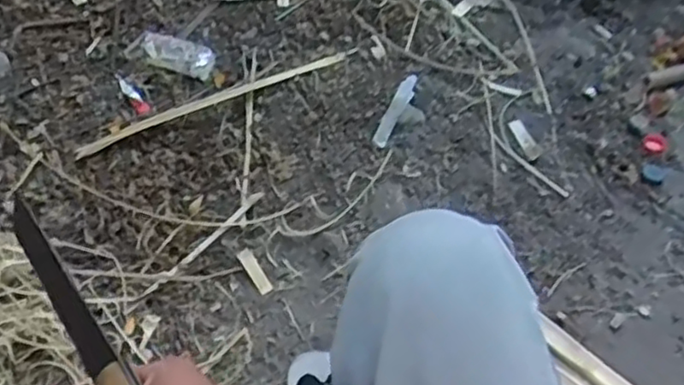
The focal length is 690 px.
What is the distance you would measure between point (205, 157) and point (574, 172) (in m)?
0.554

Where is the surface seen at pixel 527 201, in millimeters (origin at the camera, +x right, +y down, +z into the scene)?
(270, 13, 1001)

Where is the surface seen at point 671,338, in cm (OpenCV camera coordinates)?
(42.7, 18.9, 89.1)

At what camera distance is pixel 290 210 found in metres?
0.995

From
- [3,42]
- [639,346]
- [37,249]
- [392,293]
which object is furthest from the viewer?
[3,42]

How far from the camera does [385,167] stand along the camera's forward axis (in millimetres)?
1054

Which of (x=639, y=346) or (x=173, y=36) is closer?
(x=639, y=346)

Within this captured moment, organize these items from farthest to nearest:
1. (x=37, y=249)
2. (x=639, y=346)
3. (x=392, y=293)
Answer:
(x=639, y=346), (x=37, y=249), (x=392, y=293)

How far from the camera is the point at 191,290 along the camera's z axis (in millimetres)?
925

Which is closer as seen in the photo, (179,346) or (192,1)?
(179,346)

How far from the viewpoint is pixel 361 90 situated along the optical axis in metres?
1.122

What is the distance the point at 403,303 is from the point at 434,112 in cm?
75.2

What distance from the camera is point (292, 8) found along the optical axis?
3.921 feet

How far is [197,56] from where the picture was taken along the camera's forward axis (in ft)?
3.622

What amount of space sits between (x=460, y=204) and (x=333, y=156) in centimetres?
20.5

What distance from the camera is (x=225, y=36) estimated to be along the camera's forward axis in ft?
3.718

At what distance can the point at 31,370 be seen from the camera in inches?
32.16

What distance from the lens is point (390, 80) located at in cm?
113.9

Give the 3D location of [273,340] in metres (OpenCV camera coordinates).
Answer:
(-0.090, 0.192, 0.896)

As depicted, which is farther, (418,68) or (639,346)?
(418,68)

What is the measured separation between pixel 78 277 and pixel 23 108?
282 mm

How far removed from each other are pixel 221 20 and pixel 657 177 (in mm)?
739

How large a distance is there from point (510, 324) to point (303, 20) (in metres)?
0.873
